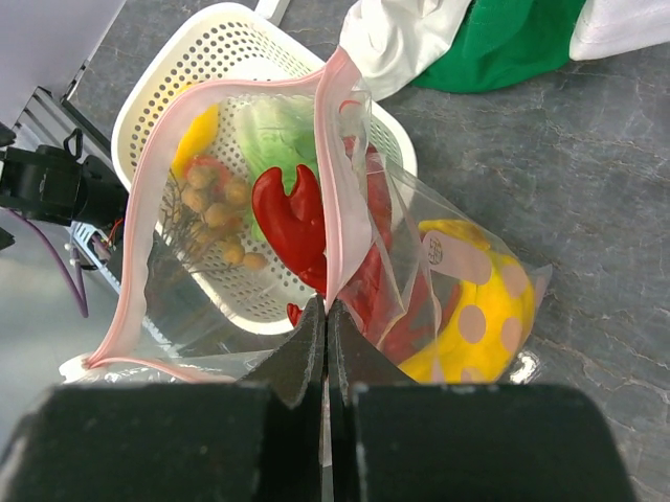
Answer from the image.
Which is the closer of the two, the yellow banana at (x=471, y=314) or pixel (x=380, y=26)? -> Going with the yellow banana at (x=471, y=314).
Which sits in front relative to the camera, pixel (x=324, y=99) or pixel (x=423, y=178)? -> Pixel (x=324, y=99) is nearer the lens.
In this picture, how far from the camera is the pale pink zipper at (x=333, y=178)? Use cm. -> Estimated at 13.6 centimetres.
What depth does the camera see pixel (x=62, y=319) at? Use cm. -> Its depth is about 60.2 centimetres.
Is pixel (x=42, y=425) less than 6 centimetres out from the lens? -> yes
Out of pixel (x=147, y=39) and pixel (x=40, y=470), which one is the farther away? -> It's pixel (x=147, y=39).
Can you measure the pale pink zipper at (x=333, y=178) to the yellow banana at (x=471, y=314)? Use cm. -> Roughly 18.5 centimetres in a straight line.
